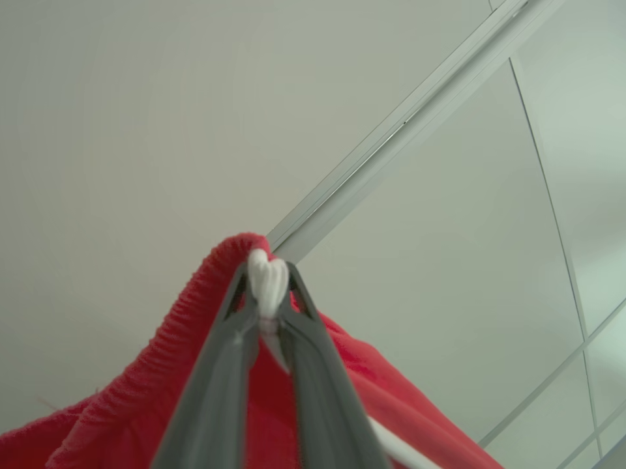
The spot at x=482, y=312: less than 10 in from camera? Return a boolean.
false
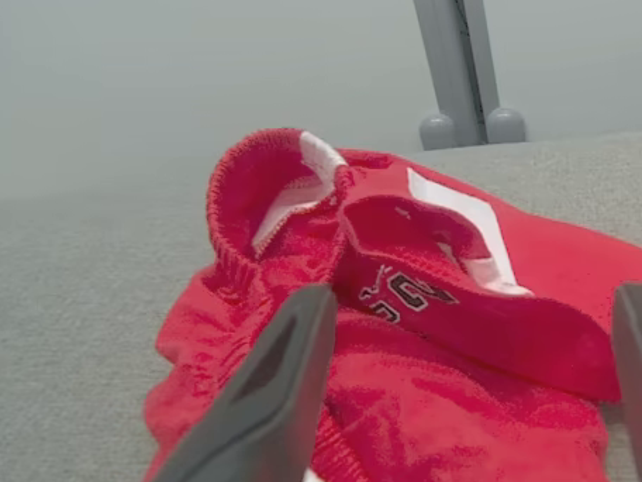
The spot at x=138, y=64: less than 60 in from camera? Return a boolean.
true
